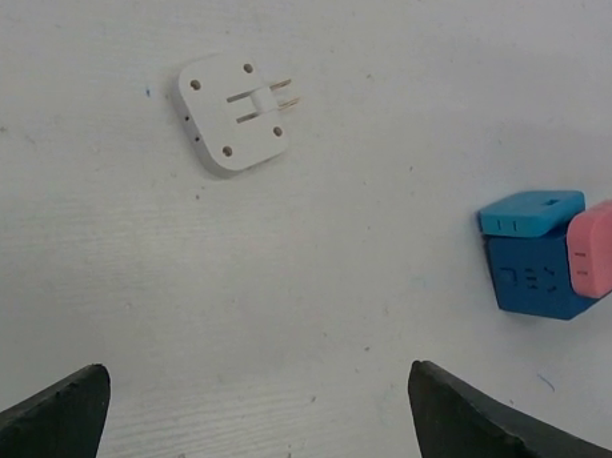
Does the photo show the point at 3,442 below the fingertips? Yes.
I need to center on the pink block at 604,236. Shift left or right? right
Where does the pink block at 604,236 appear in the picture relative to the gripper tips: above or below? The pink block at 604,236 appears above the gripper tips in the picture.
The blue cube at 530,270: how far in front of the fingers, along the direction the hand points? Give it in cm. Roughly 16.7 centimetres ahead of the tips.
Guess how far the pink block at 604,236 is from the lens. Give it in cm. Looks like 33.0 centimetres.
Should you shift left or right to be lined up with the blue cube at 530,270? right
